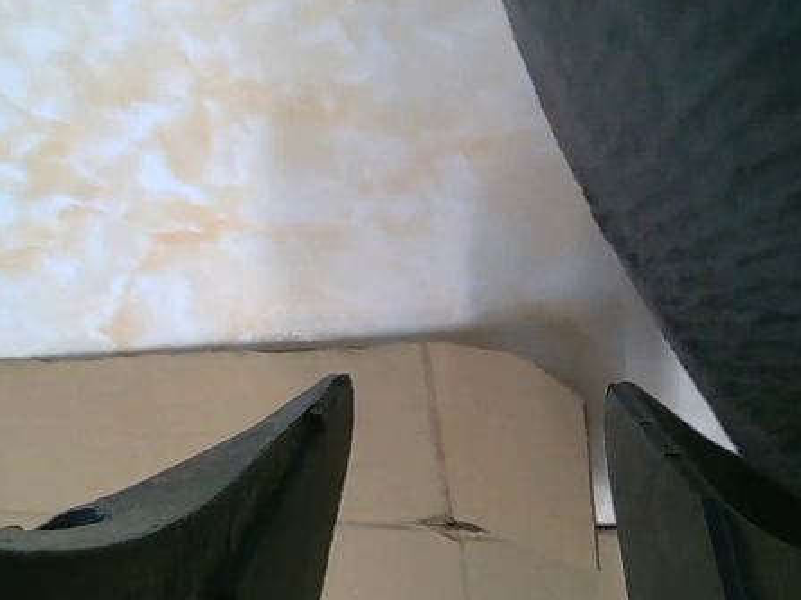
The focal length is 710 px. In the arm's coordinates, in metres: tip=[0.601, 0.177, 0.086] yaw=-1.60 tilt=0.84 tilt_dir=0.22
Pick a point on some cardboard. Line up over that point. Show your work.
Cardboard: pixel (474, 588)
Spot straight below the gripper: (529, 360)
Gap right in the image ≈ -0.019 m
Gap up in the image ≈ -0.075 m
Image right, in the arm's axes = (cos(yaw), sin(yaw)) = (cos(-1.60), sin(-1.60)) = (-0.029, -1.000)
Image up, in the arm's axes = (-sin(yaw), cos(yaw)) = (1.000, -0.029)
Move = gap right × image right + gap up × image up = -0.019 × (-0.029, -1.000) + (-0.075) × (1.000, -0.029) = (-0.074, 0.021) m
Goal = tip + move = (0.601, 0.177) + (-0.074, 0.021) = (0.527, 0.198) m
Length of the move = √((-0.074)² + 0.021²) = 0.077 m
Already lined up (within 0.02 m)? 0.077 ≥ 0.02, so no
